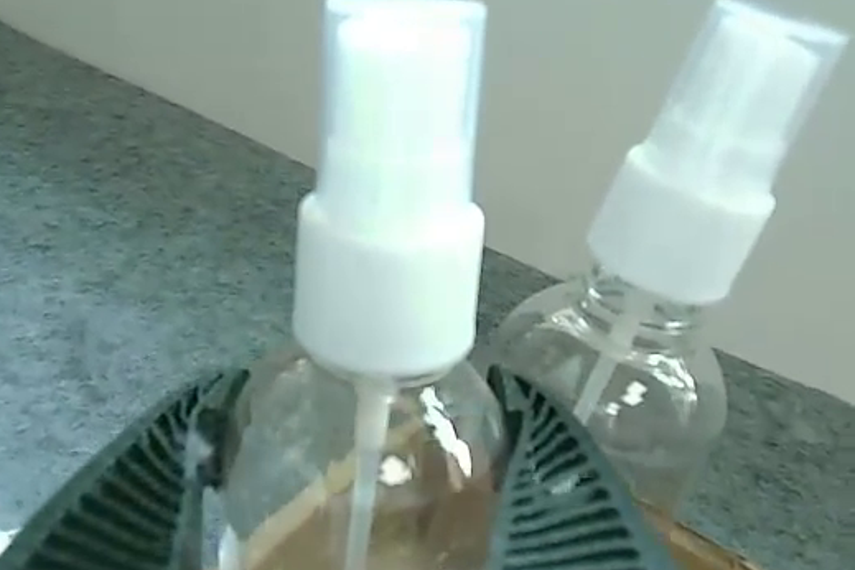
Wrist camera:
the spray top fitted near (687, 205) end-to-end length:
4.2 cm
